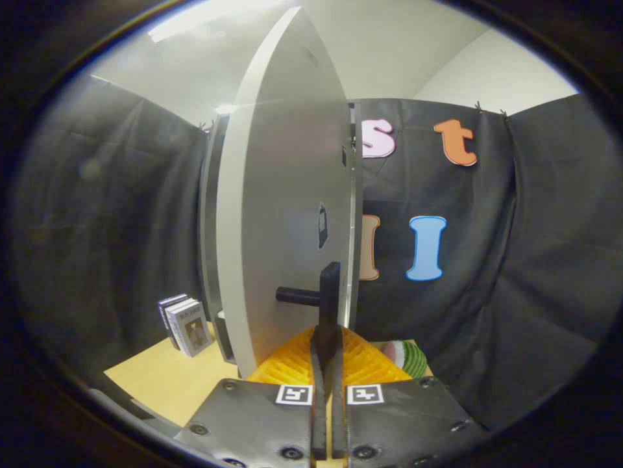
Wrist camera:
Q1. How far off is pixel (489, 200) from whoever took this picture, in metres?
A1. About 0.590 metres.

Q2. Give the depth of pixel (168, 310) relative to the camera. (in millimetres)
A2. About 587 millimetres.

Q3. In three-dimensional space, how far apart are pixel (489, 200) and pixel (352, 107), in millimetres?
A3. About 642 millimetres.

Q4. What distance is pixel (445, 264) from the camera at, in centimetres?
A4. About 71.2 centimetres.

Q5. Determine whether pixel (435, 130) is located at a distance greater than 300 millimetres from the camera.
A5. Yes.

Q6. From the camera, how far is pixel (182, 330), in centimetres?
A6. About 59.6 centimetres.

